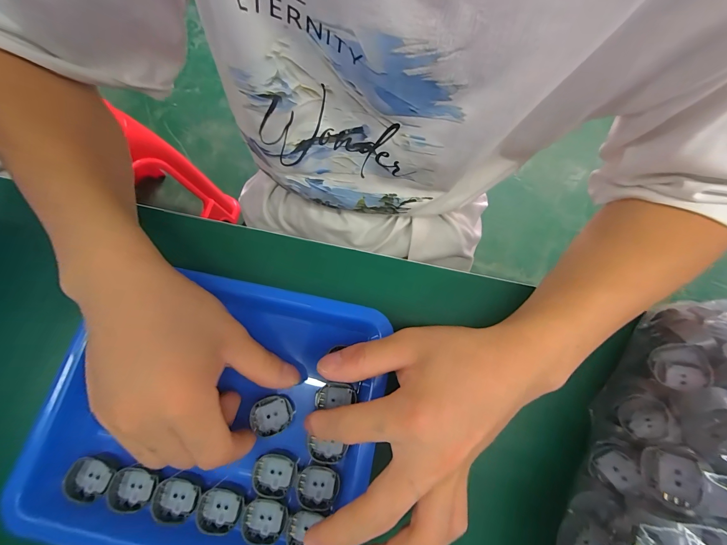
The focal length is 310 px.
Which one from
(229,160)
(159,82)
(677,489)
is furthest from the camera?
(229,160)

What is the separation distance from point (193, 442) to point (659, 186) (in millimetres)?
340

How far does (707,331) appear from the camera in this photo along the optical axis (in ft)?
0.667

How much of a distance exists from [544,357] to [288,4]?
0.262m

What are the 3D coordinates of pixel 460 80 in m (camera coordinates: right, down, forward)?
(0.061, -0.121, 0.196)

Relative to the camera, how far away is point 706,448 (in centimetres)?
16.7

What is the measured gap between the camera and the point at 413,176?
0.289m

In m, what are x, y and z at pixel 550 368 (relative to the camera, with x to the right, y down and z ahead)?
(0.111, 0.057, 0.185)

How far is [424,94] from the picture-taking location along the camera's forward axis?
214mm

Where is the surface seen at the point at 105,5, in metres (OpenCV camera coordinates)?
(-0.169, -0.175, 0.203)

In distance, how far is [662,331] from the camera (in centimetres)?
22.0

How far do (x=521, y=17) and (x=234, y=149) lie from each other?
114.1 cm

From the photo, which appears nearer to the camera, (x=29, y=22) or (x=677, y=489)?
(x=677, y=489)

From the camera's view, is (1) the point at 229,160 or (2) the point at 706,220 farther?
(1) the point at 229,160

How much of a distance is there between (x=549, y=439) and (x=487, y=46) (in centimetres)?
27.2

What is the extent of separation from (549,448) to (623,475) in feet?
0.186

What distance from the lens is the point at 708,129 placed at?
175mm

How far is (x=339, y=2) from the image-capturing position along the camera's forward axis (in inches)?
6.76

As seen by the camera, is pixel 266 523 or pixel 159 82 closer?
pixel 266 523

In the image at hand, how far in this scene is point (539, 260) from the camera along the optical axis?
0.989m

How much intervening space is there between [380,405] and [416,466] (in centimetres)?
3.4

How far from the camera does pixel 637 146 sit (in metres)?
0.214

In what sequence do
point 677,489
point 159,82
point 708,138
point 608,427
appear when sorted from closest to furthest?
point 677,489
point 708,138
point 608,427
point 159,82
